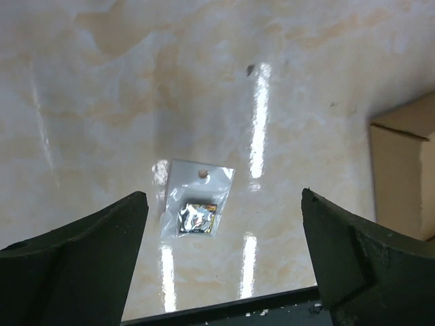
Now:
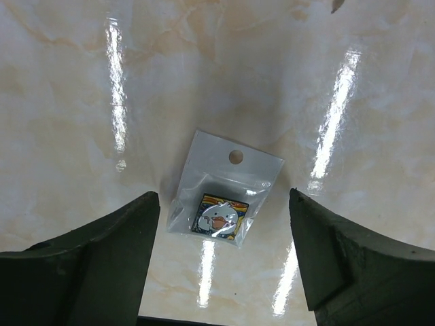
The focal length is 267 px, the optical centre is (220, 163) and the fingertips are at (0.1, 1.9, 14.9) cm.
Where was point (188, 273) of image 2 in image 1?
[179, 268]
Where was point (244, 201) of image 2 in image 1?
[213, 202]
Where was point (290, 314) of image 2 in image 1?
[258, 281]
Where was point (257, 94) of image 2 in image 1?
[210, 130]
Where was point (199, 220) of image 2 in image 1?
[184, 223]
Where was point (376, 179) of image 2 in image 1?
[294, 170]
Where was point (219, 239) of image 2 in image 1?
[199, 234]
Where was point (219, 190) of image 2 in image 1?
[195, 198]
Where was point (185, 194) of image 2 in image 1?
[171, 206]
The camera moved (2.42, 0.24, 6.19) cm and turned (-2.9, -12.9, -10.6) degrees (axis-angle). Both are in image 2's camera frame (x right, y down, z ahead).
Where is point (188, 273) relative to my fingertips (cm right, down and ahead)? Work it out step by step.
In image 1: (179, 268)
Lens distortion: small
Corrected for the turn = (179, 268) rotated by (2.9, 12.9, 10.6) degrees = (223, 248)
Shift in x = 223 - 188 = 35 px
Pixels from centre = 223 - 220 = 3 px
Depth = (focal length * move right - pixels from centre * move ahead) / shift = (267 * 2.42 - 3 * 6.19) / 35 = (646.14 - 18.57) / 35 = 627.57 / 35 = 17.9 cm
Right of the camera = (x - centre x) * depth / focal length = (188 - 220) * 17.9 / 267 = -2.1 cm
Down from the camera = (y - centre y) * depth / focal length = (273 - 163) * 17.9 / 267 = 7.4 cm
From the fingertips = (right, down, depth) - fingertips = (-2.1, 7.4, 17.9) - (0.1, 1.9, 14.9) = (-2.2, 5.5, 3.0) cm
Would closing now pinch that exact spot? no
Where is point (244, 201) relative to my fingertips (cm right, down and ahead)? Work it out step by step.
In image 1: (213, 202)
Lens distortion: small
Corrected for the turn = (213, 202) rotated by (2.9, 12.9, 10.6) degrees = (267, 192)
Shift in x = 267 - 244 = 23 px
Pixels from centre = 267 - 220 = 47 px
Depth = (focal length * move right - pixels from centre * move ahead) / shift = (267 * 2.42 - 47 * 6.19) / 23 = (646.14 - 290.93) / 23 = 355.21 / 23 = 15.4 cm
Right of the camera = (x - centre x) * depth / focal length = (244 - 220) * 15.4 / 267 = 1.4 cm
Down from the camera = (y - centre y) * depth / focal length = (201 - 163) * 15.4 / 267 = 2.2 cm
From the fingertips = (right, down, depth) - fingertips = (1.4, 2.2, 15.4) - (0.1, 1.9, 14.9) = (1.3, 0.3, 0.5) cm
Would closing now pinch that exact spot? yes
